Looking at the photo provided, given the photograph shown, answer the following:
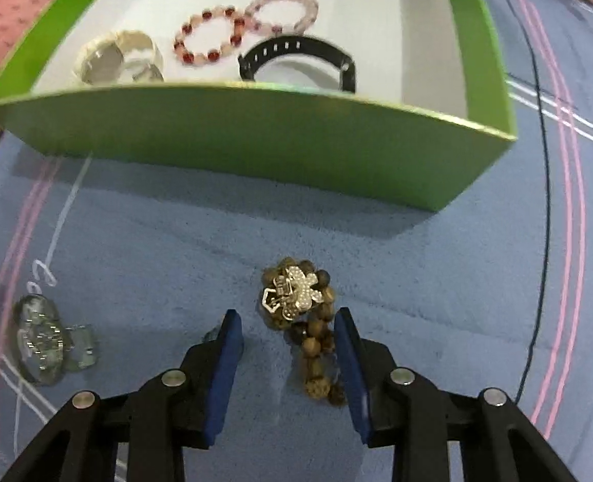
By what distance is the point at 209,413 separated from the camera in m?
0.067

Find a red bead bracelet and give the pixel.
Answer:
(209, 34)

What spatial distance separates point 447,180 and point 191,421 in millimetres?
122

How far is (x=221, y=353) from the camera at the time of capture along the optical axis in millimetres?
90

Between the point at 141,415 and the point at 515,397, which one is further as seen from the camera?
the point at 515,397

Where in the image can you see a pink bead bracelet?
(282, 8)

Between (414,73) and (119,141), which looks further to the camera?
(414,73)

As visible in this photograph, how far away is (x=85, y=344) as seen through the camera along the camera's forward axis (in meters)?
0.143

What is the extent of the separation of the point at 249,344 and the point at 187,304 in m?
0.036

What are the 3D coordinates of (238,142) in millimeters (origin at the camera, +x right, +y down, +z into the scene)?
(-24, -41, 125)

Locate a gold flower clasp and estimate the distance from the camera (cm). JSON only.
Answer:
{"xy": [294, 296], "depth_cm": 12.8}

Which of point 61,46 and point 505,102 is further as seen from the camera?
point 61,46

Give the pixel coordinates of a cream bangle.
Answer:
[118,57]

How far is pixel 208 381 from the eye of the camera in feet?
0.253

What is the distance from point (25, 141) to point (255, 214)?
0.590 feet

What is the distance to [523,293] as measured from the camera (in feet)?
0.452

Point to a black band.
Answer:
(294, 59)

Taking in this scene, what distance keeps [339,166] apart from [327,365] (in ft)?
0.286

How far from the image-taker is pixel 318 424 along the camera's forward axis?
5.11 inches

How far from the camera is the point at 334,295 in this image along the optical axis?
0.138 metres

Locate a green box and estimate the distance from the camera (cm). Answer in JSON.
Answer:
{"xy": [243, 134], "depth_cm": 11.8}

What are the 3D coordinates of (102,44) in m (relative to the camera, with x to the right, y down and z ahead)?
(-0.124, -0.127, 0.147)

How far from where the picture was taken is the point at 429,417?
62 mm
